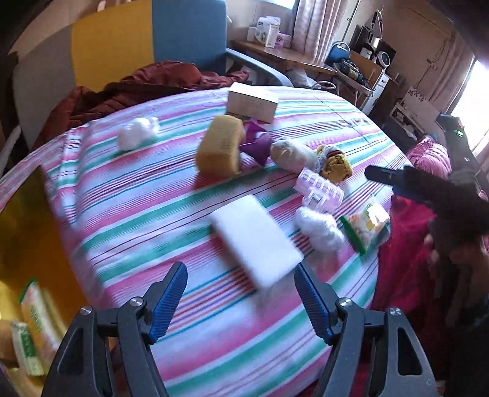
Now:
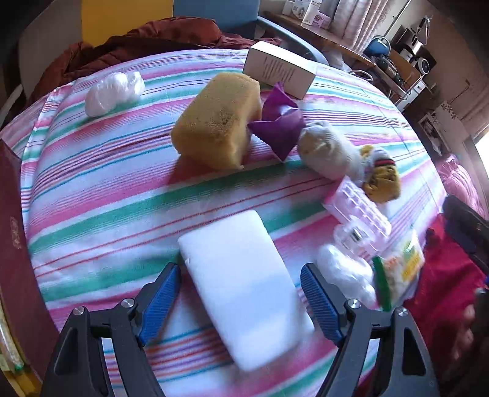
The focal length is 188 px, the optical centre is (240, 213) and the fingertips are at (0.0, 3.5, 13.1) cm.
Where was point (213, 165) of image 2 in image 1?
[221, 175]
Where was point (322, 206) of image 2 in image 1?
[295, 190]
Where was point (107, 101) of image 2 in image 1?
[136, 139]
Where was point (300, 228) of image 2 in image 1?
[283, 204]
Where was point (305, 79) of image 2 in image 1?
[271, 108]
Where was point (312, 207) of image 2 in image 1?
[288, 191]
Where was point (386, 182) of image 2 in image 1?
[336, 166]
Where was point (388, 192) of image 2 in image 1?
[342, 172]
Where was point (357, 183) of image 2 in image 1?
[314, 170]
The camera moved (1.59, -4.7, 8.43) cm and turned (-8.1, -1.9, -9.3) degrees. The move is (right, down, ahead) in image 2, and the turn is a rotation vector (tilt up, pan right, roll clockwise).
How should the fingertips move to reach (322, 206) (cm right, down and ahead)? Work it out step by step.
In image 1: (295, 190)
Lens distortion: small
Corrected for the turn = (295, 190) rotated by (8.1, 1.9, 9.3) degrees = (309, 172)
Parallax in y = 172 − 206 = -34 px
Pixels from centre = 172 − 213 = -41 px
Depth = (focal length × move down − pixels from centre × move ahead) ÷ parallax = (188 × (-4.7) − (-41) × 8.43) ÷ (-34) = (-883.6 − (-345.63)) ÷ (-34) = -537.97 ÷ (-34) = 15.8 cm
Right of the camera ≈ 7.4 cm
Down from the camera ≈ -0.6 cm
From the fingertips = (right, down, depth) − fingertips = (7.4, -0.6, 15.8) − (0.0, 3.5, 13.1) = (7.4, -4.1, 2.7) cm
Is that point where the fingertips would close? no
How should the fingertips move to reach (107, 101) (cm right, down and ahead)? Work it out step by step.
In image 1: (136, 139)
Lens distortion: too large to triangulate
Depth ≈ 13.8 cm
Right of the camera ≈ -14.4 cm
Down from the camera ≈ -12.1 cm
From the fingertips = (right, down, depth) − fingertips = (-14.4, -12.1, 13.8) − (0.0, 3.5, 13.1) = (-14.4, -15.6, 0.7) cm
Is that point where the fingertips would close? no
